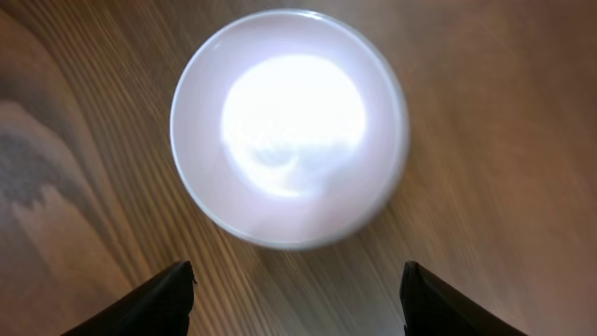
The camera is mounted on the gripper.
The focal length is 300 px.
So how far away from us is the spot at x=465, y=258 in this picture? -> 20.0 centimeters
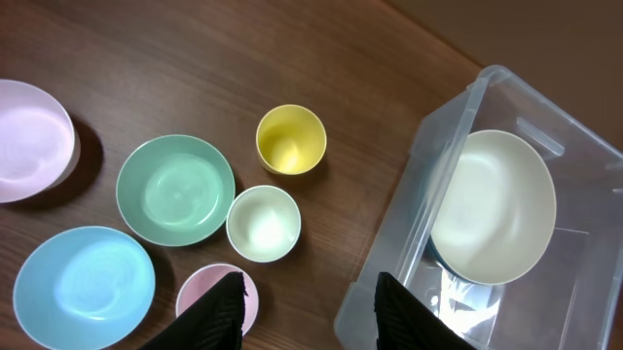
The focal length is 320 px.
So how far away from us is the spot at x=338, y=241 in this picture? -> 42.7 centimeters
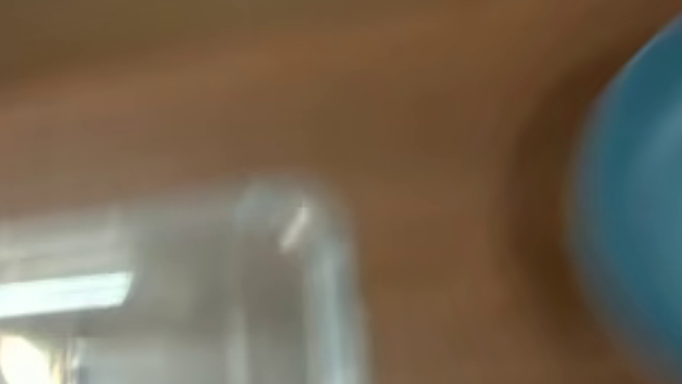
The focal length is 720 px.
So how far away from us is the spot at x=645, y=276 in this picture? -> 34.2 centimeters
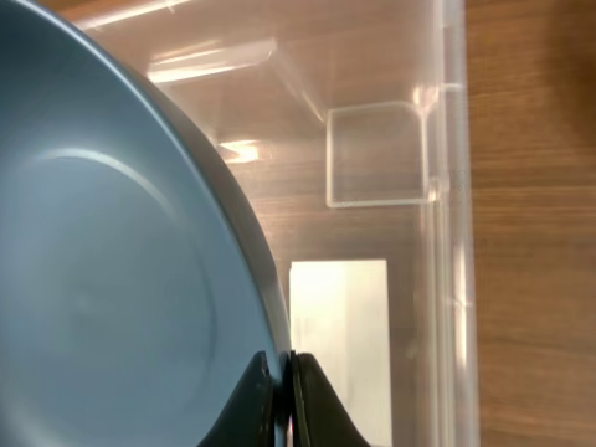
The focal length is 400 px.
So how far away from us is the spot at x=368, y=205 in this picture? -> 28.6 centimeters
